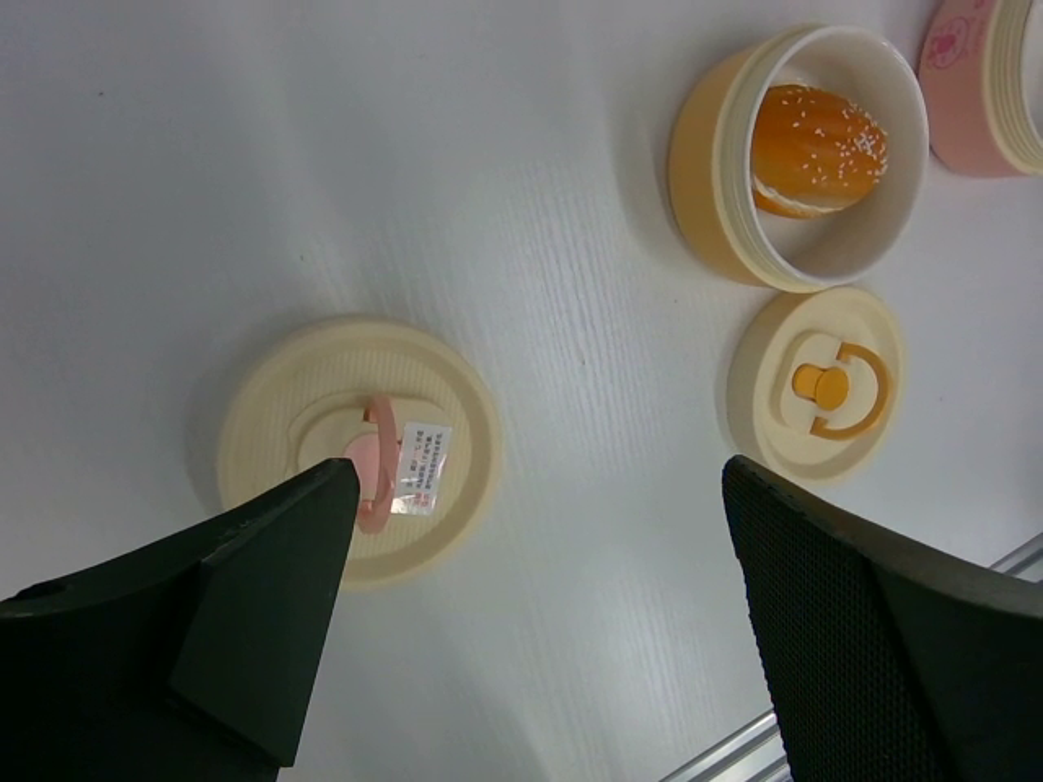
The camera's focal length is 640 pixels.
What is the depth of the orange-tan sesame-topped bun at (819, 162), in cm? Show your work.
Physical span ≈ 5.4 cm
Edges: (819, 90), (819, 215)
Span in pixels = 215 − 90 = 125 px
Distance from the camera = focal length × physical span / span in pixels = 640 × 5.4 / 125 = 27.6 cm
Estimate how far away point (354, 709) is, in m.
0.292
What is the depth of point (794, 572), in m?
0.106
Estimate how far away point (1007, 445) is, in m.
0.455
